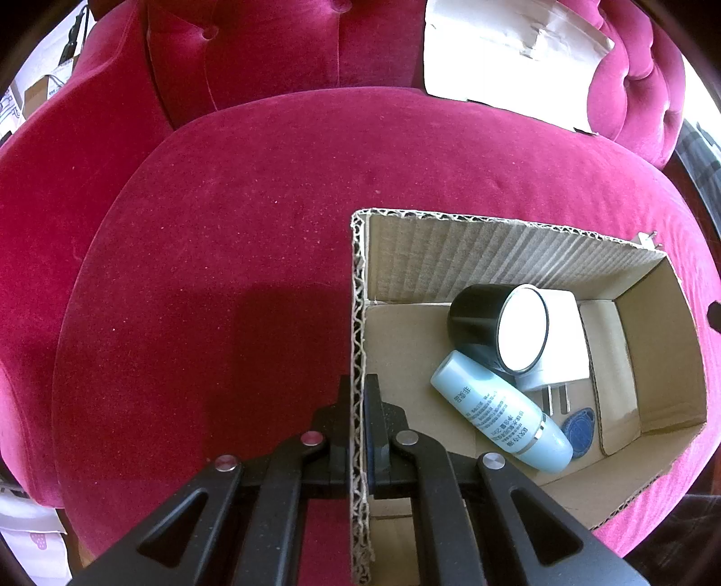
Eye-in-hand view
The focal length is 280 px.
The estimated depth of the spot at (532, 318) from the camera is 10 centimetres.
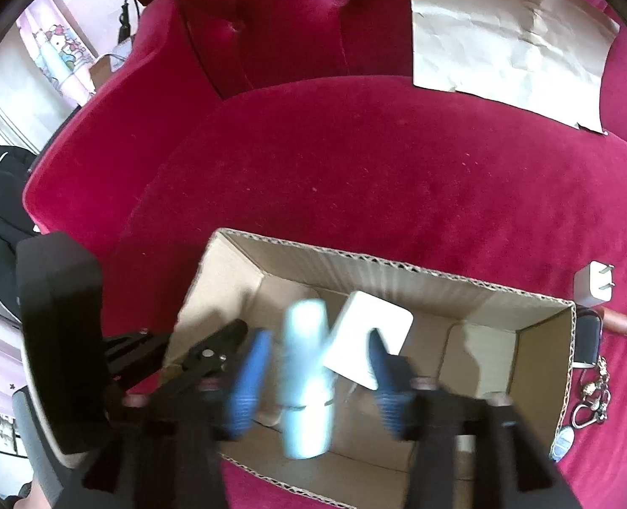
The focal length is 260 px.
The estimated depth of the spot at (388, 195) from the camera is 21 centimetres.
